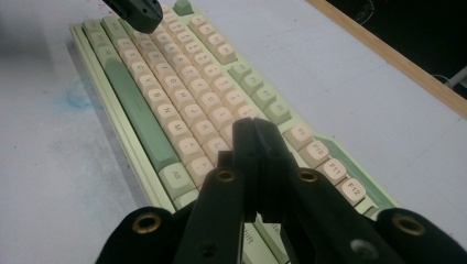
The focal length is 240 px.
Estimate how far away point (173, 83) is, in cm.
21.0
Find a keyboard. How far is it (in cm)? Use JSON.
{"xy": [178, 85], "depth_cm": 21.0}
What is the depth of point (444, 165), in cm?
25.9
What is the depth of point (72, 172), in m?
0.178
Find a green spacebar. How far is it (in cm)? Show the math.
Location: (160, 151)
Edge pixels: (129, 119), (149, 108)
Apparent size = sqrt((149 - 129)**2 + (119 - 108)**2) = 23 px
Actual size ~ 1.8 cm
Depth = focal length * actual size / apparent size = 240 * 1.8 / 23 = 18.8 cm
